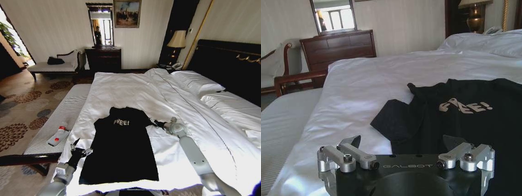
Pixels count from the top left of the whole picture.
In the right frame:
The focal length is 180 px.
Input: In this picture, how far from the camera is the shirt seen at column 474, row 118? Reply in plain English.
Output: 1.5 ft, roughly.
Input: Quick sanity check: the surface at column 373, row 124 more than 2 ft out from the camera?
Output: No.
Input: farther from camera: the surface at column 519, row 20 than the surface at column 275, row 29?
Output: No.
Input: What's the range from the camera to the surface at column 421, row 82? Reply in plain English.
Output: Its depth is about 2.5 ft.
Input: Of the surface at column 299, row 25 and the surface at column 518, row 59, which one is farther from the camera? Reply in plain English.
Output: The surface at column 299, row 25, I'd say.
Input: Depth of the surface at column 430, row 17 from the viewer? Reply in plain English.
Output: 11.8 ft, roughly.
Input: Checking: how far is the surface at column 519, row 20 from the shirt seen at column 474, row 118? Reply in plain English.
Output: 7.3 ft
